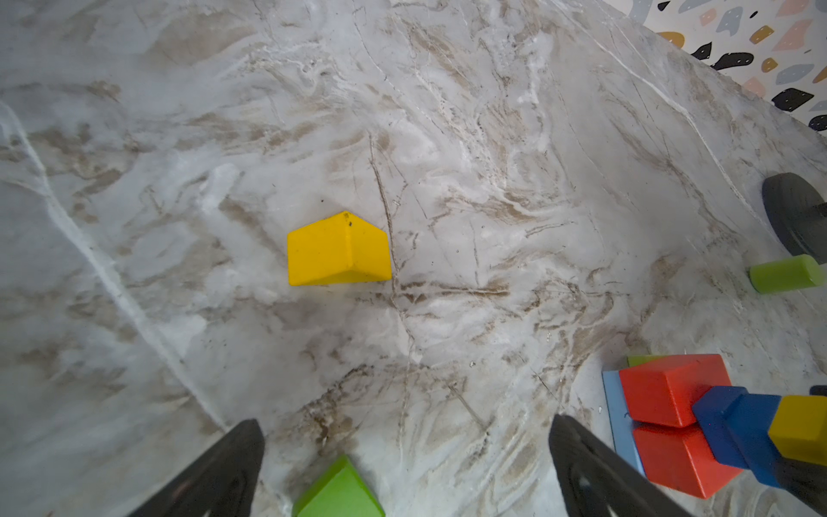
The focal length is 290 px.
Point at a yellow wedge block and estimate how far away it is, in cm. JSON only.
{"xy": [337, 250], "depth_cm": 14.5}
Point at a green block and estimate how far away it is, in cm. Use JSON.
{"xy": [340, 496], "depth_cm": 12.9}
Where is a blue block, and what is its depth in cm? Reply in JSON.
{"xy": [713, 408], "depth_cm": 16.3}
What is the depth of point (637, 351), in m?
0.229
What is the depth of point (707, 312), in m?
0.270
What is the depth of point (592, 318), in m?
0.223
